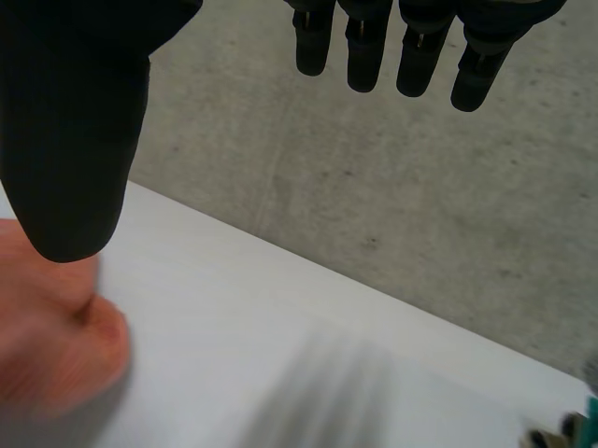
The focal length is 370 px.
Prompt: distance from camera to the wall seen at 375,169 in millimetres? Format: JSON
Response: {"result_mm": 597}

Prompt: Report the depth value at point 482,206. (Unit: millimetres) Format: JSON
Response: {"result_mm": 547}

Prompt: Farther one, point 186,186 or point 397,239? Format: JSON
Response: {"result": "point 186,186"}

